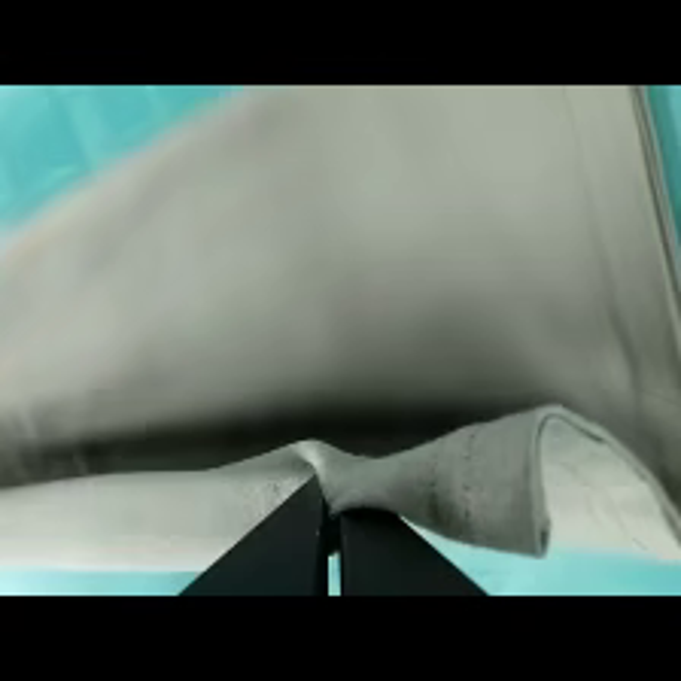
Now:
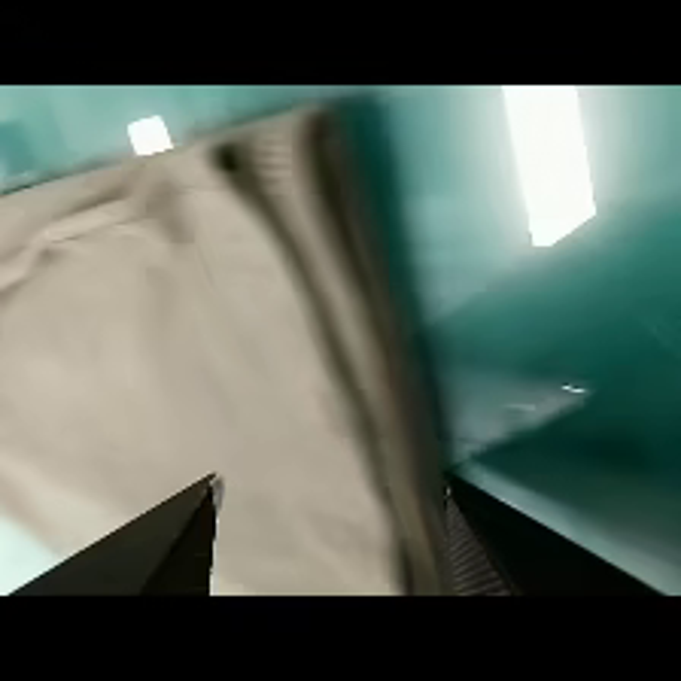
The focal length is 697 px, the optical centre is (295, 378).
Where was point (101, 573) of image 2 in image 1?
on the gripper
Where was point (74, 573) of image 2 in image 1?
on the gripper
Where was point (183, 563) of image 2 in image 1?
on the gripper
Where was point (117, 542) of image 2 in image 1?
on the gripper
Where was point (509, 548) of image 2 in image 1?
on the gripper
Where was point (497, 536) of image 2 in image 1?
on the gripper
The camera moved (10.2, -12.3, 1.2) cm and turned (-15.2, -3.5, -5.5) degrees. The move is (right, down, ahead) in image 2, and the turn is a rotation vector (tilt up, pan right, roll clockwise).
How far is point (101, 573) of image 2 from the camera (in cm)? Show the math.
In image 1: it moves with the camera, so can't triangulate
Estimated depth ≈ 11.4 cm
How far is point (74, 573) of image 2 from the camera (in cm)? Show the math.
In image 1: it moves with the camera, so can't triangulate
Estimated depth ≈ 11.4 cm
